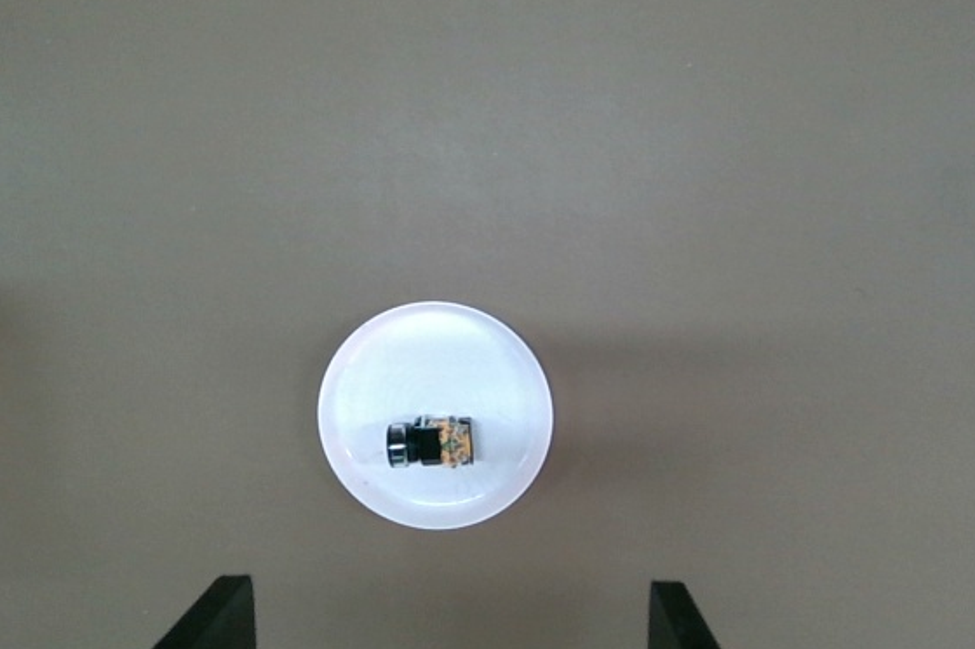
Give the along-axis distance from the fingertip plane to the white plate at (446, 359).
roughly 38.0 cm
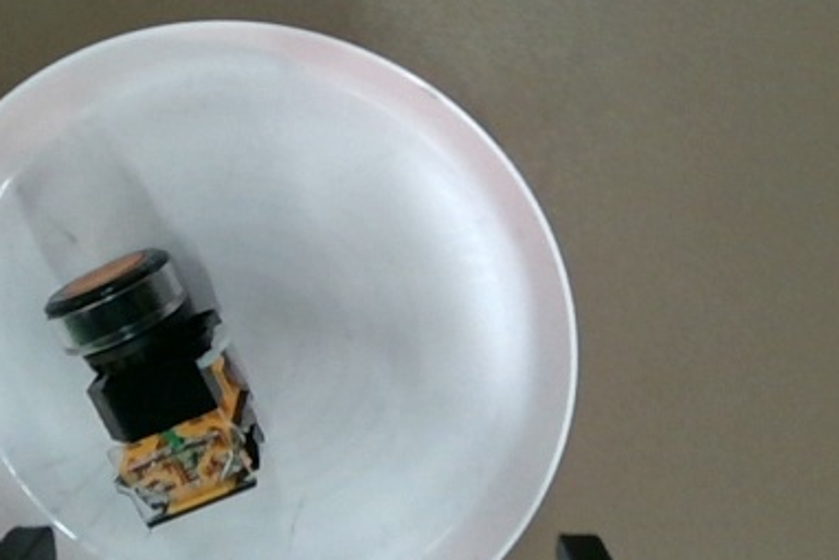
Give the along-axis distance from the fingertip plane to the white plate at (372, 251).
roughly 8.1 cm
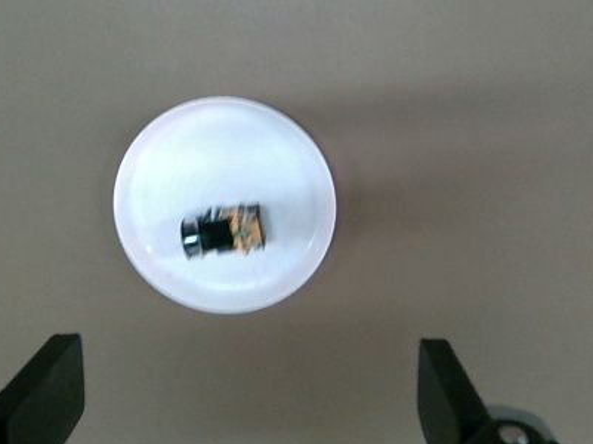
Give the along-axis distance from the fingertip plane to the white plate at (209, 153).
roughly 32.3 cm
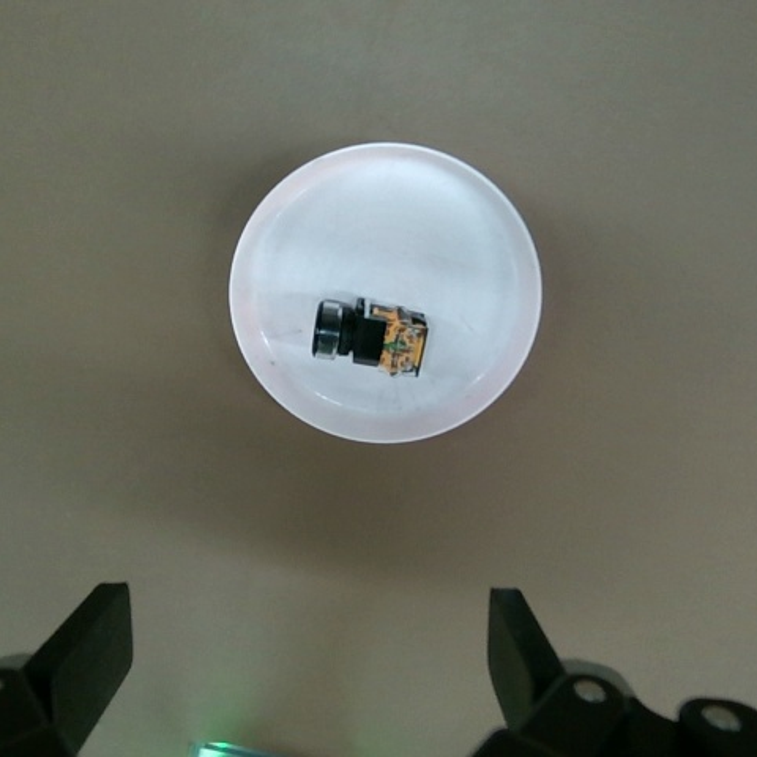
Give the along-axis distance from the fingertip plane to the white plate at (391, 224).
roughly 21.1 cm
